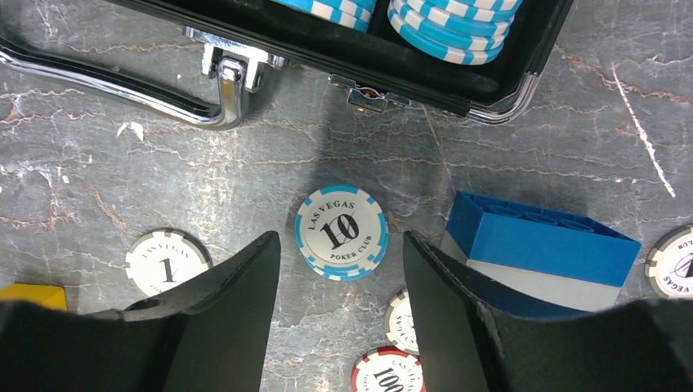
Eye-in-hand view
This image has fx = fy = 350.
Does the blue block near column 508, row 233 lie left or right of the jaws?
right
is the gripper right of the yellow block near column 46, row 296
yes
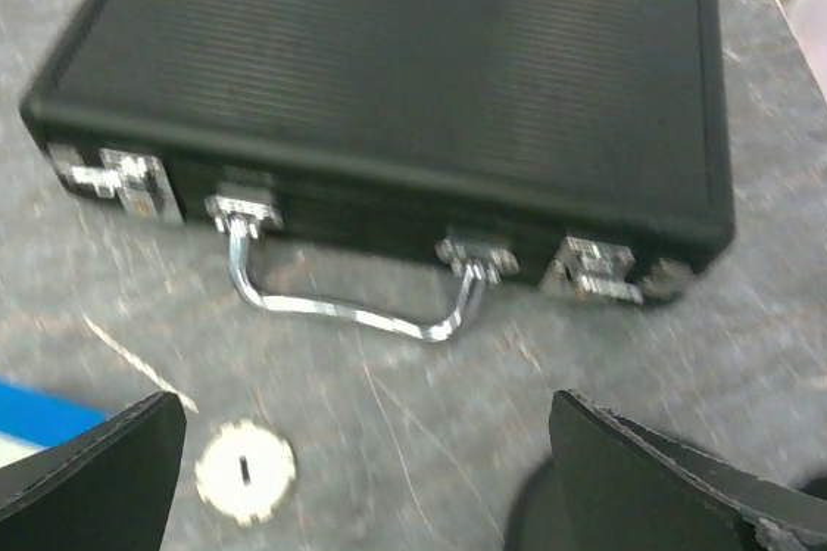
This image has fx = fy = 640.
Does the black case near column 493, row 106 lie left or right of the jaws?
right
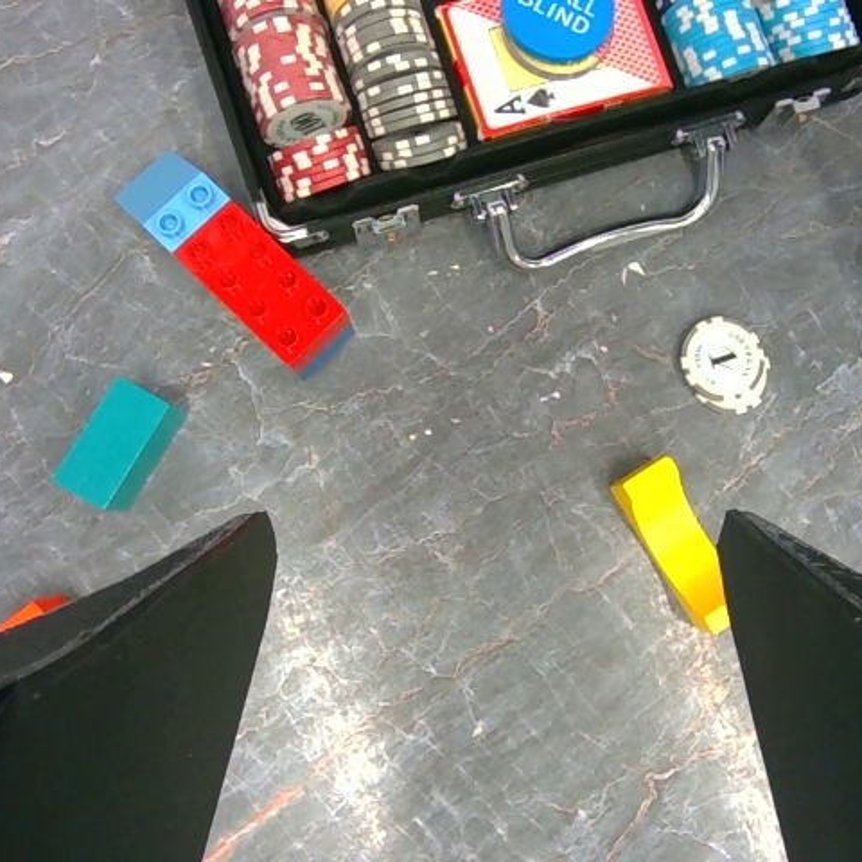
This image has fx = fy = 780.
Does the yellow curved block near column 649, row 492 lie left or right of the jaws?
right
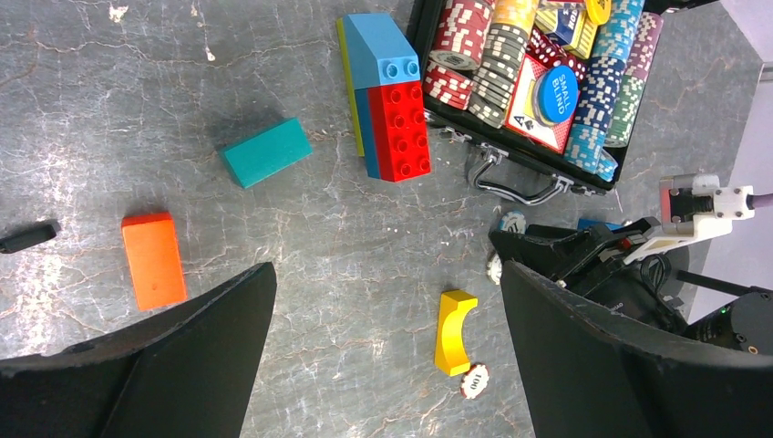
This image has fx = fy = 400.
Does the black case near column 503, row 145 lie left or right of the jaws?
right
